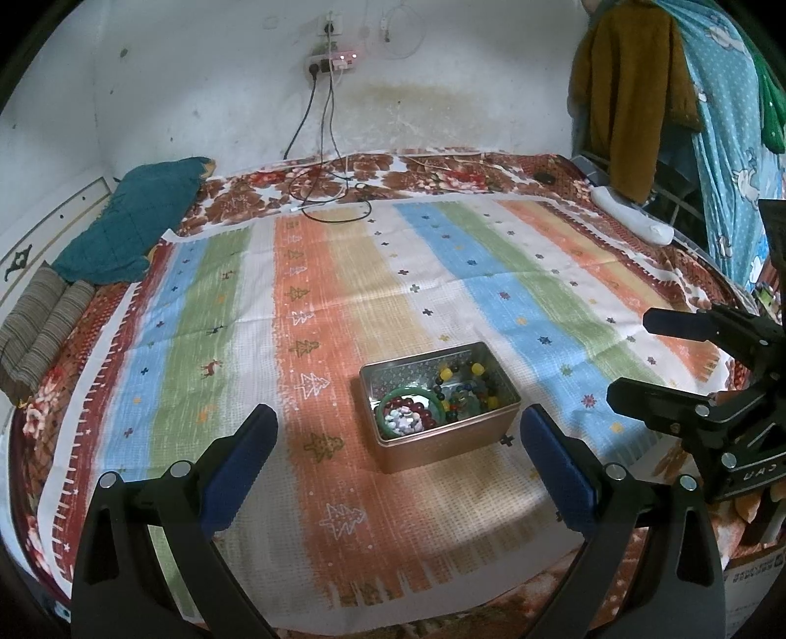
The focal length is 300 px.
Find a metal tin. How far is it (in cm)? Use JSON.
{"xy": [457, 438], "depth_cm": 25.9}
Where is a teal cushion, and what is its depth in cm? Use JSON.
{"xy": [154, 196], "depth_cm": 61.5}
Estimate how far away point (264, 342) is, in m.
0.395
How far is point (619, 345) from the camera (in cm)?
40.8
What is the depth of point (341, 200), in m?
0.802
